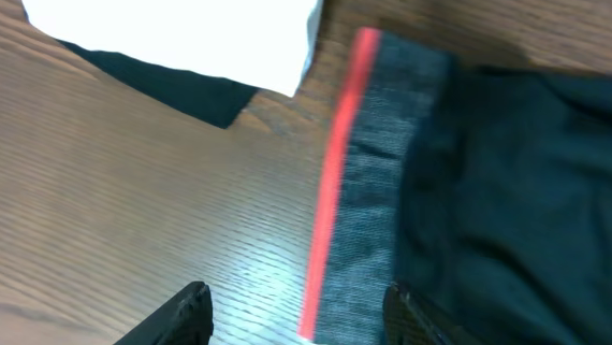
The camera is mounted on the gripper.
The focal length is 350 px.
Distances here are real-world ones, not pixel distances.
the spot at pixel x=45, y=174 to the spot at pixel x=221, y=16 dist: 190 millimeters
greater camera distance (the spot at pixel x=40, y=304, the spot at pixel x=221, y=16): the spot at pixel x=40, y=304
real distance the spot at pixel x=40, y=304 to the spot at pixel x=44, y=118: 143 millimeters
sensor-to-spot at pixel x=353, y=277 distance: 236 millimeters
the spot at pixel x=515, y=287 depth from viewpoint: 228 millimeters
